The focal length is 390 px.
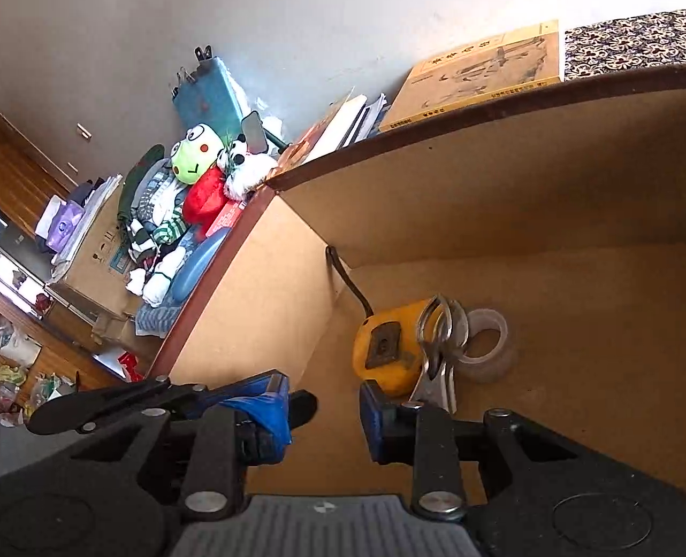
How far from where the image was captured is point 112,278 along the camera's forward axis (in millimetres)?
1035

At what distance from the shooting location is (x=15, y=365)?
1878mm

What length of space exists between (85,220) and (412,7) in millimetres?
1045

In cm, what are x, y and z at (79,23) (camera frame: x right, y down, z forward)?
(-75.1, -74.9, 78.7)

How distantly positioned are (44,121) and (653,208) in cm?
219.9

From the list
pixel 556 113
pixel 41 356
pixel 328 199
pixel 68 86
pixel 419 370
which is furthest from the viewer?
pixel 41 356

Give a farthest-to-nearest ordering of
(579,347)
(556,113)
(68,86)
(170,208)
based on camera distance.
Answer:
(68,86) > (170,208) > (579,347) > (556,113)

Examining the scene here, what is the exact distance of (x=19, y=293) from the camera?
10.808 ft

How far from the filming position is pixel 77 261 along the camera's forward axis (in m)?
0.958

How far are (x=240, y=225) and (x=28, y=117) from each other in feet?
6.969

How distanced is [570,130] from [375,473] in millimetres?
206

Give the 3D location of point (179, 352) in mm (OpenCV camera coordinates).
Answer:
(-107, 48, 245)

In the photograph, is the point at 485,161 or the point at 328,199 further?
the point at 328,199

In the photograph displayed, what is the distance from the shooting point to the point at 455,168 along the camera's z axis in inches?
8.55

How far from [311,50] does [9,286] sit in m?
4.394

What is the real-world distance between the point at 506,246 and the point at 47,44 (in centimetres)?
152.4

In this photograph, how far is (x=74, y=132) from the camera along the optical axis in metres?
1.405

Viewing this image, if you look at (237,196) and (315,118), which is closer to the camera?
(237,196)

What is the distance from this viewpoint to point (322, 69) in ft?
2.260

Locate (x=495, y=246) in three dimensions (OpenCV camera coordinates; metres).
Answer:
(0.102, -0.022, 0.254)

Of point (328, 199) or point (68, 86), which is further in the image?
point (68, 86)

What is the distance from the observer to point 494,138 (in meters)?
0.189

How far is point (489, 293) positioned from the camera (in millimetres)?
251
